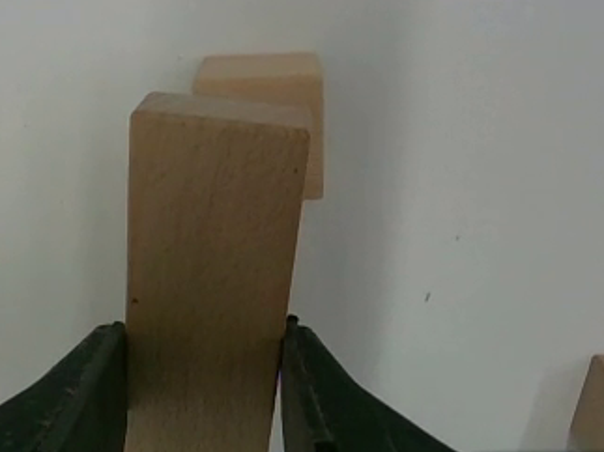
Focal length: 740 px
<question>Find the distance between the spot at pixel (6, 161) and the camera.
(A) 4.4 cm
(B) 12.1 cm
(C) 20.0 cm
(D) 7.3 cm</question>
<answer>C</answer>
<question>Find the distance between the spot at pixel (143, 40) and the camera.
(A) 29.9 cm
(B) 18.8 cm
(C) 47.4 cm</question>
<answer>B</answer>
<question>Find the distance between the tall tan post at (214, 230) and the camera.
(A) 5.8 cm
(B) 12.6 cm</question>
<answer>B</answer>
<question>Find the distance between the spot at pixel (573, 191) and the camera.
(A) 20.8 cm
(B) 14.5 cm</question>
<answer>A</answer>
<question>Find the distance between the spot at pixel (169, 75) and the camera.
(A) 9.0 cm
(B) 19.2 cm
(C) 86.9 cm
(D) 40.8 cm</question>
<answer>B</answer>
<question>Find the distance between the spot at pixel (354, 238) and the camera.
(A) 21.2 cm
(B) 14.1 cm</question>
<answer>A</answer>
